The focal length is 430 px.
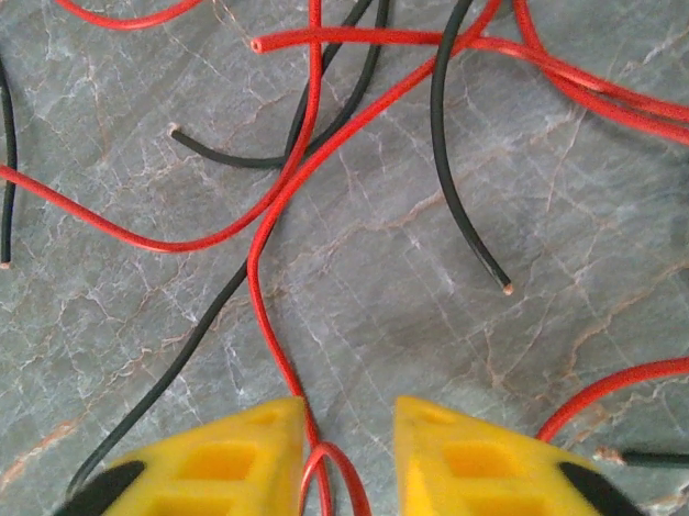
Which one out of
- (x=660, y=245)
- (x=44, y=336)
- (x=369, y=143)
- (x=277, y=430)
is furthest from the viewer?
(x=44, y=336)

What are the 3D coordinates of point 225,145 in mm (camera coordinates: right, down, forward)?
(-41, -39, 147)

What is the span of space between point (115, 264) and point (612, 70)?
17.3 cm

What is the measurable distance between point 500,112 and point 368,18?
5.0 centimetres

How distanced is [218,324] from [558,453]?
114mm

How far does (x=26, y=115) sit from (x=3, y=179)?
1.15 inches

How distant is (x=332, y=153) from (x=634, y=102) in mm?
82

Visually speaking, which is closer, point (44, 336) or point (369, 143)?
point (369, 143)

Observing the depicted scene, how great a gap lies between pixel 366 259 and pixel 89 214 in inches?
4.26

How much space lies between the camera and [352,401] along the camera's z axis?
0.436 feet

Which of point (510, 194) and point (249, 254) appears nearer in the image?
point (510, 194)

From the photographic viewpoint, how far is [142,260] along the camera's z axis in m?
0.160

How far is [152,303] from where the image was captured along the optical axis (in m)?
0.159

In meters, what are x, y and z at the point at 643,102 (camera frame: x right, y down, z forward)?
(0.074, -0.038, 0.104)

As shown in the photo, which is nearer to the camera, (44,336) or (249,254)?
(249,254)

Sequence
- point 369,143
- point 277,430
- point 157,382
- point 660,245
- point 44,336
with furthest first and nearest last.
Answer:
point 44,336, point 157,382, point 369,143, point 660,245, point 277,430

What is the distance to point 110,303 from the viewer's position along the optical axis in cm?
16.5

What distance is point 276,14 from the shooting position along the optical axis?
14.0 centimetres

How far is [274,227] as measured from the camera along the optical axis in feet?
0.463

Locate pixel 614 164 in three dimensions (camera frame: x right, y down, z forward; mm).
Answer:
(69, -24, 108)

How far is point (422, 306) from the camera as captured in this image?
0.411ft

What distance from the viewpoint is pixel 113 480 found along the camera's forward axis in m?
0.060

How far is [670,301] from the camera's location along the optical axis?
0.105 meters
